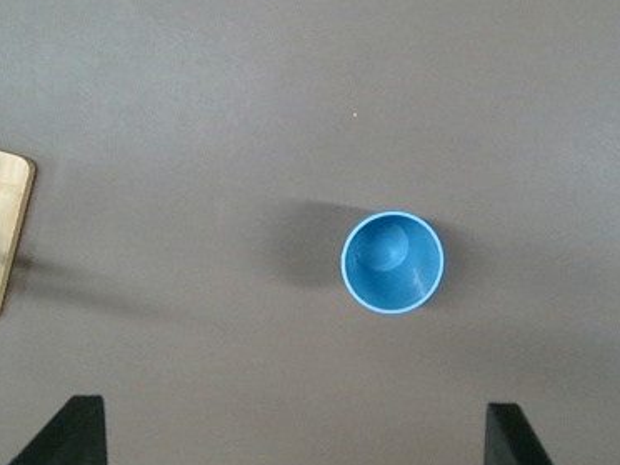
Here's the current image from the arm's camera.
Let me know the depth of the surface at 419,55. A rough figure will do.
Roughly 0.58 m
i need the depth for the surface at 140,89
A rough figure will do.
Roughly 0.59 m
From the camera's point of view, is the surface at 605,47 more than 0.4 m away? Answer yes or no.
Yes
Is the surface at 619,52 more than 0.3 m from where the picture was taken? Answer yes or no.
Yes
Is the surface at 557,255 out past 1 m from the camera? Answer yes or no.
No
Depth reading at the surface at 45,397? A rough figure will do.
Roughly 0.63 m
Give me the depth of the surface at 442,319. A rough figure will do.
Roughly 0.61 m
